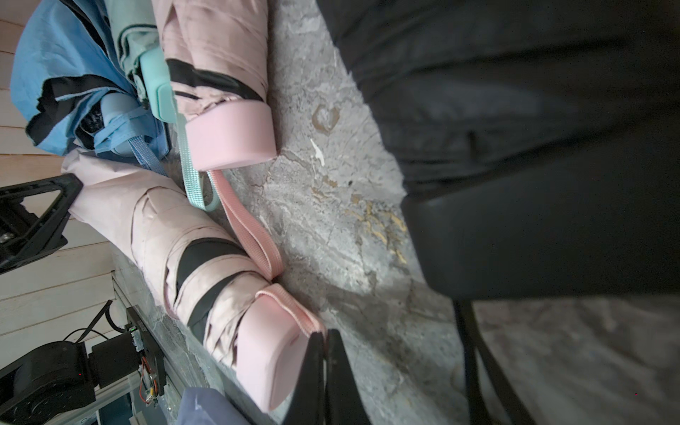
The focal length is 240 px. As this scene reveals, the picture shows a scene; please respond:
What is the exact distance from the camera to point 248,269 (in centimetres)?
13.0

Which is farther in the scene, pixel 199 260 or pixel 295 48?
pixel 199 260

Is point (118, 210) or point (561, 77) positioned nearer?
point (561, 77)

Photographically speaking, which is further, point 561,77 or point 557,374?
point 557,374

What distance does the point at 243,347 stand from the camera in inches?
4.26

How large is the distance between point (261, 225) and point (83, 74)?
20.8 cm

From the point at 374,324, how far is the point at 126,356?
459mm

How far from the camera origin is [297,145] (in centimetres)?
11.2

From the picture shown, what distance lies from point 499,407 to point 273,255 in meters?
0.104

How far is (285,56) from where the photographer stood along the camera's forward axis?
0.355 feet

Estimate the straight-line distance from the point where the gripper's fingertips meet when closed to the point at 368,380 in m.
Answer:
0.026

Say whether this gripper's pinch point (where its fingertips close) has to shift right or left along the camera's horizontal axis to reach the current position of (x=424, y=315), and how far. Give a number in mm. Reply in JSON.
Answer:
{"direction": "right", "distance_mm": 33}

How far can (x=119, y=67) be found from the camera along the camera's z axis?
185mm

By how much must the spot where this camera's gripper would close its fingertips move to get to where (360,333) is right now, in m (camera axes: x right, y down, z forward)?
(0.014, -0.001, 0.007)

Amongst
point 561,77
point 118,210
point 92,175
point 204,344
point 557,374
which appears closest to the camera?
point 561,77

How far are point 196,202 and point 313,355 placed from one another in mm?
107

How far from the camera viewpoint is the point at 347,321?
10.6cm

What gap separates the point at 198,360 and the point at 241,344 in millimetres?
192

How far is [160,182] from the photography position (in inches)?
7.70

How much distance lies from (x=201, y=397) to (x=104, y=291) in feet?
2.004

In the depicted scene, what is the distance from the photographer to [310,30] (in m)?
0.097

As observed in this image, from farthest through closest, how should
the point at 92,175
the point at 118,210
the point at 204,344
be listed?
1. the point at 92,175
2. the point at 118,210
3. the point at 204,344

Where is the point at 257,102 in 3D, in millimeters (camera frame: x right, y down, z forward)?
(-31, -44, 105)

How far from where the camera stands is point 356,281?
0.100m

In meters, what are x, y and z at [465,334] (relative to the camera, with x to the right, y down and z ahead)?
(0.035, 0.030, 0.060)

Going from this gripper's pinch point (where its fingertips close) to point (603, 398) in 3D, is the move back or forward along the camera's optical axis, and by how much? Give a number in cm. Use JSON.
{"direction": "back", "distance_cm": 3.9}

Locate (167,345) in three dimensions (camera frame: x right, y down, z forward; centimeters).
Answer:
(-21.7, 17.3, 32.4)
